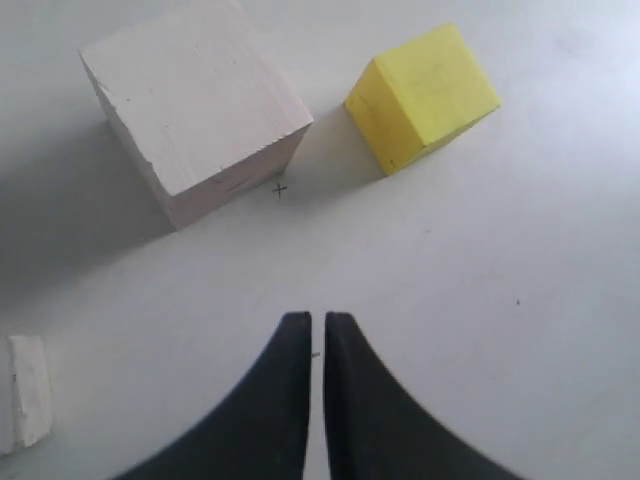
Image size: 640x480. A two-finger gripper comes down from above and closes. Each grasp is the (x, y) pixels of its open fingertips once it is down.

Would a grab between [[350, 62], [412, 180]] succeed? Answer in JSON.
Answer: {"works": true}

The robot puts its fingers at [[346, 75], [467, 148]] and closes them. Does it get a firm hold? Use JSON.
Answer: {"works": true}

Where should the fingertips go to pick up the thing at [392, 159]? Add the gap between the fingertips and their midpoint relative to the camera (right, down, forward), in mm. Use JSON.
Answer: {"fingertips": [[362, 56], [471, 146]], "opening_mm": 90, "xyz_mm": [63, -74, 313]}

